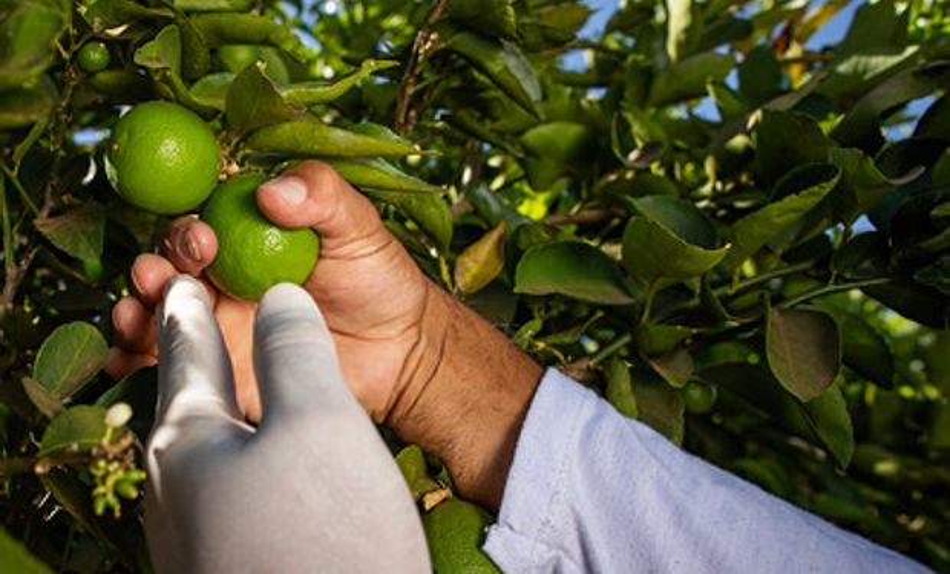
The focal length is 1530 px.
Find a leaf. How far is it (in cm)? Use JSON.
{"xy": [322, 141], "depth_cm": 66.4}
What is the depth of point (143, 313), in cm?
74.3
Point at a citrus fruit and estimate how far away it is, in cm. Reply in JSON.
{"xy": [253, 242], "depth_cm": 67.6}
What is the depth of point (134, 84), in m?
0.733
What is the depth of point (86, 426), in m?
0.584
